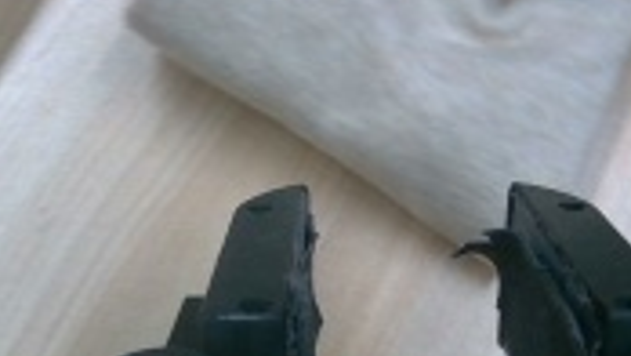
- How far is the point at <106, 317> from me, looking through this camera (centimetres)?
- 14.8 cm
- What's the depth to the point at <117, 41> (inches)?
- 6.4 in
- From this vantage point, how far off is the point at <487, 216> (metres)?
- 0.143 m
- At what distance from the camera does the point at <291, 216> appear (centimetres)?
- 9.9 cm
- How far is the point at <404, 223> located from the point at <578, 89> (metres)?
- 0.042 m
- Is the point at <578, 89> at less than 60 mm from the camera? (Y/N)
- N
